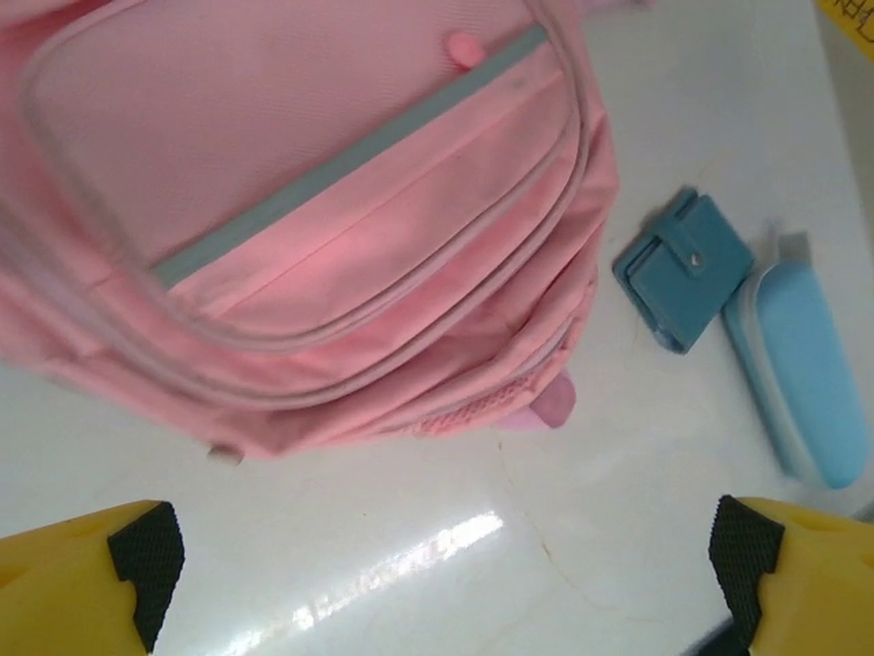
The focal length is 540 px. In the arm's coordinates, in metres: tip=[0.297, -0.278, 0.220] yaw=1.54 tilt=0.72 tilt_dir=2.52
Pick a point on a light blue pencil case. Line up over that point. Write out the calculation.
Light blue pencil case: at (779, 315)
Where the gripper would land: (299, 446)
Offset right in the picture ≈ 0.341 m
Offset up in the picture ≈ 0.071 m
Picture right, in the arm's axes = (cos(yaw), sin(yaw)) = (cos(1.54), sin(1.54)) = (0.031, 1.000)
Picture up, in the arm's axes = (-sin(yaw), cos(yaw)) = (-1.000, 0.031)
Move = offset right × picture right + offset up × picture up = 0.341 × (0.031, 1.000) + 0.071 × (-1.000, 0.031) = (-0.060, 0.343) m
Target = tip + move = (0.297, -0.278) + (-0.060, 0.343) = (0.237, 0.065) m
Length of the move = √((-0.060)² + 0.343²) = 0.348 m
Lined up to begin with (within 0.02 m)? 0.348 ≥ 0.02, so no
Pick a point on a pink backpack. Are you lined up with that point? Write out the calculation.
Pink backpack: at (298, 224)
Where the gripper would land: (299, 446)
Offset right in the picture ≈ -0.005 m
Offset up in the picture ≈ 0.088 m
Picture right, in the arm's axes = (cos(yaw), sin(yaw)) = (cos(1.54), sin(1.54)) = (0.031, 1.000)
Picture up, in the arm's axes = (-sin(yaw), cos(yaw)) = (-1.000, 0.031)
Move = offset right × picture right + offset up × picture up = -0.005 × (0.031, 1.000) + 0.088 × (-1.000, 0.031) = (-0.088, -0.002) m
Target = tip + move = (0.297, -0.278) + (-0.088, -0.002) = (0.209, -0.280) m
Length of the move = √((-0.088)² + (-0.002)²) = 0.088 m
Lined up (within 0.02 m)? 0.088 ≥ 0.02, so no
